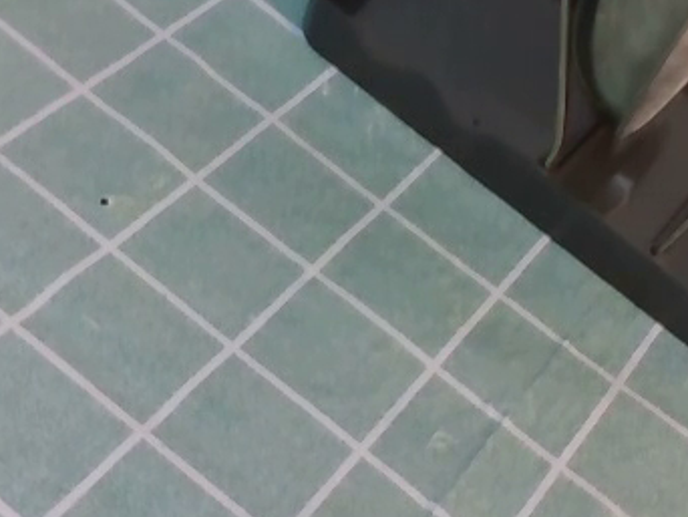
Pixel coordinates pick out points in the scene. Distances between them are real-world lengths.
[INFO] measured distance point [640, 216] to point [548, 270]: 5.0 cm
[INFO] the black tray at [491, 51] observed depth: 45.6 cm
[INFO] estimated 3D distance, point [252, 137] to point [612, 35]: 12.3 cm
